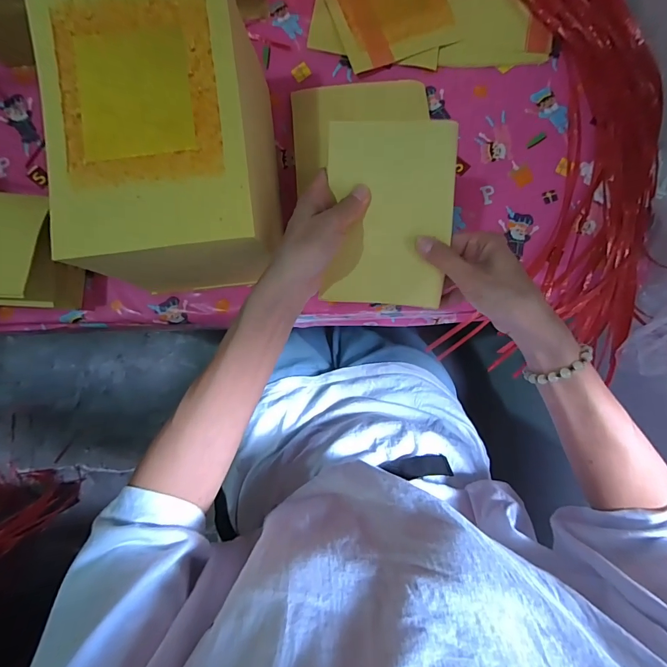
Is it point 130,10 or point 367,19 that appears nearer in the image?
point 130,10

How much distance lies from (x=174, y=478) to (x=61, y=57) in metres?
0.349

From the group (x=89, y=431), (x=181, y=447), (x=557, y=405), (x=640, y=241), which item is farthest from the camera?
(x=89, y=431)

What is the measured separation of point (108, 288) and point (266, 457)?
287 mm

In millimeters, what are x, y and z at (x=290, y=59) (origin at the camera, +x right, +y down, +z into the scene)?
(-51, -333, 440)

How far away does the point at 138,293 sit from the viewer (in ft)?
1.444

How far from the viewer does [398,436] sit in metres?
0.466

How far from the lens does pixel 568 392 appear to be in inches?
12.30

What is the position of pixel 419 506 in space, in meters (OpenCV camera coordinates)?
(0.067, 0.132, 0.292)

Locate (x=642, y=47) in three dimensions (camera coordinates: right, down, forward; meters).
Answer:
(0.356, -0.329, 0.396)

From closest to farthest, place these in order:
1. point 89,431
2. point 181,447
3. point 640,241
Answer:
point 181,447
point 640,241
point 89,431

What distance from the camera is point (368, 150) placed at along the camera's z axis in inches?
12.66

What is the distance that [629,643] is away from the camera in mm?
206

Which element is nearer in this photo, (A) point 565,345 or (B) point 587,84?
(A) point 565,345

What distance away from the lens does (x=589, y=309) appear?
41.3 centimetres

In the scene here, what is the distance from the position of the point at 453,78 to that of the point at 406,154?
0.211m

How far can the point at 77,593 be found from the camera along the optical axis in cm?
26.8

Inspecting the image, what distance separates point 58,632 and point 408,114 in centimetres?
53.7

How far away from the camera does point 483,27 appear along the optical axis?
0.427m

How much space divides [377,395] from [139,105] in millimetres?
451

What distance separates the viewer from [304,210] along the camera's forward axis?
0.303 metres

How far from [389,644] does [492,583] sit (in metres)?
0.070

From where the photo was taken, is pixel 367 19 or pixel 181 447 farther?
pixel 367 19
